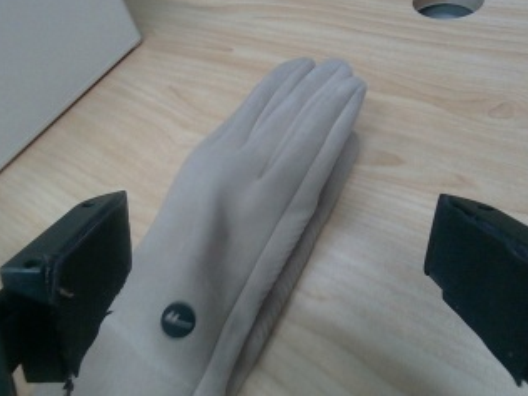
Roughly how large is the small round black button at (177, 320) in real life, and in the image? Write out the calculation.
True span ≈ 1.4 cm
Opposite edges: (177, 303), (177, 336)
Span in pixels = 336 - 303 = 33 px
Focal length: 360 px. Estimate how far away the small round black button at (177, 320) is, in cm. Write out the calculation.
Distance = focal length · true span / span in pixels = 360 · 1.4 / 33 = 15.3 cm
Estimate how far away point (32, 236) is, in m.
0.24
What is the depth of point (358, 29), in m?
0.29
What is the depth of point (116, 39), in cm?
32.3
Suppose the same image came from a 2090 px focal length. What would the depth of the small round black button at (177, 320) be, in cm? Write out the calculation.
Distance = focal length · true span / span in pixels = 2090 · 1.4 / 33 = 88.7 cm
